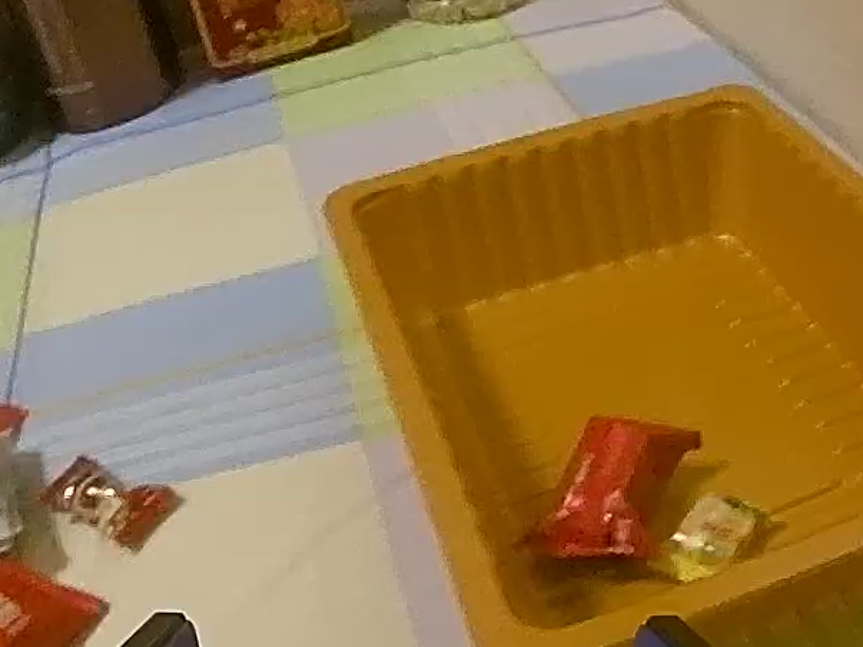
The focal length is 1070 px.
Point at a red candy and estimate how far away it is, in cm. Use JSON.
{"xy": [613, 484], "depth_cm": 36.0}
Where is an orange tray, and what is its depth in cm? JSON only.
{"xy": [691, 264], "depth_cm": 49.0}
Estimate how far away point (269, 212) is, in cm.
60.4
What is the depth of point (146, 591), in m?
0.403
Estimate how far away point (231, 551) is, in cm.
41.0
